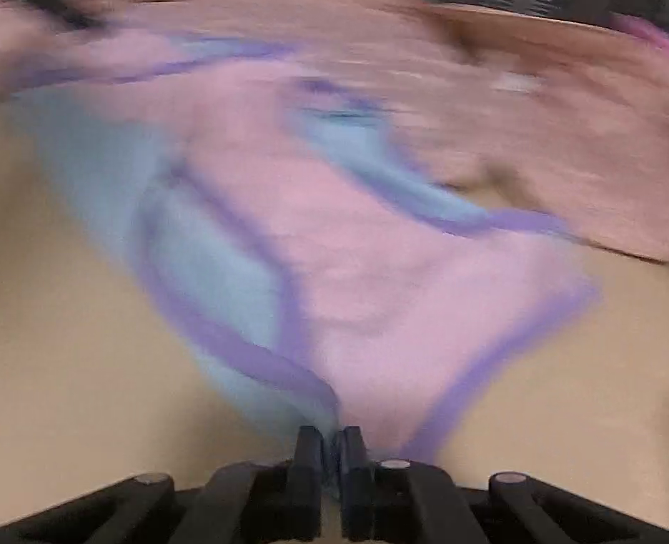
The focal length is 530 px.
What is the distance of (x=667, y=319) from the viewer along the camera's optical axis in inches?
11.05

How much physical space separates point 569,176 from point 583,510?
1.169 feet

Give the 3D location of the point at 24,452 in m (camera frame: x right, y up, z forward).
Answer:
(-0.107, -0.060, 0.154)

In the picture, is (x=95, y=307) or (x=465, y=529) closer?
(x=465, y=529)

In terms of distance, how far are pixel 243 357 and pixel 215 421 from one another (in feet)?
0.086

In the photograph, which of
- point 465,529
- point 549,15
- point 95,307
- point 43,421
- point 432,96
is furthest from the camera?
point 549,15

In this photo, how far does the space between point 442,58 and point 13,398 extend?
22.19 inches

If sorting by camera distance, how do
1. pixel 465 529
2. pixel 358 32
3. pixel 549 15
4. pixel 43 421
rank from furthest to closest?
pixel 549 15
pixel 358 32
pixel 43 421
pixel 465 529

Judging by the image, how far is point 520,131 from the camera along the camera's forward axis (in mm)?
416

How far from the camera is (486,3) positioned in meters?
0.753

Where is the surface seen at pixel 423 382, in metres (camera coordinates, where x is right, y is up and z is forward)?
(0.035, -0.043, 0.205)

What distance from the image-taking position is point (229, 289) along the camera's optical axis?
0.717 ft

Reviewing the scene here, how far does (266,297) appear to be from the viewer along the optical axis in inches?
8.43

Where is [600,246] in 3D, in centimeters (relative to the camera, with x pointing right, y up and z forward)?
(17.7, 2.0, 32.5)

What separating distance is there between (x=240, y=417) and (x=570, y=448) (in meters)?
0.133

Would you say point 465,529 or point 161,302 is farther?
point 161,302

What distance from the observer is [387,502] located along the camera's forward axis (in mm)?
91

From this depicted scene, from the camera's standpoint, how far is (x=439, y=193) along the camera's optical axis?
283 millimetres

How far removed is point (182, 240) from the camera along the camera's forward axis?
0.813 feet

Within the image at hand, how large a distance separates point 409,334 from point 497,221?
0.087 m

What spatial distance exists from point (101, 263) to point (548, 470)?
8.37 inches

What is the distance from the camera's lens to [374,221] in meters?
0.260

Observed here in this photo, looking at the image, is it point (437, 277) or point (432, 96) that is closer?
point (437, 277)
